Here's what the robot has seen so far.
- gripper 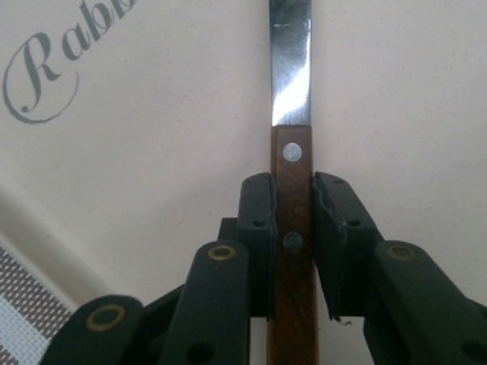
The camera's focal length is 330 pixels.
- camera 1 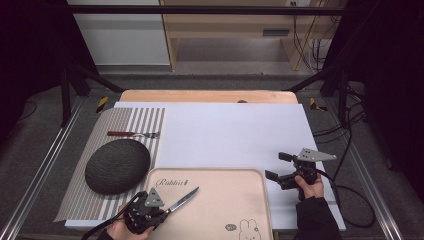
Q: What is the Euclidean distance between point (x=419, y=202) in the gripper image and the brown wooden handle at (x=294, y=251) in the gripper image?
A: ~0.061 m
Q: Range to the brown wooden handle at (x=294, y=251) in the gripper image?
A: Roughly 0.090 m.
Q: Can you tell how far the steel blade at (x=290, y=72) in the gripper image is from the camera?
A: 0.101 m or so.
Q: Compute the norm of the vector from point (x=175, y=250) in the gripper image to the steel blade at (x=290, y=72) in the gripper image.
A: Best guess: 0.072 m.
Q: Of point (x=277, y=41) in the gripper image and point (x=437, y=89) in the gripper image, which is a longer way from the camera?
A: That's point (x=437, y=89) in the gripper image.
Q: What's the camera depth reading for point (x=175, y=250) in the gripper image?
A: 0.120 m, roughly.
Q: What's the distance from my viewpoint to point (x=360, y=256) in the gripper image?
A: It's about 0.073 m away.
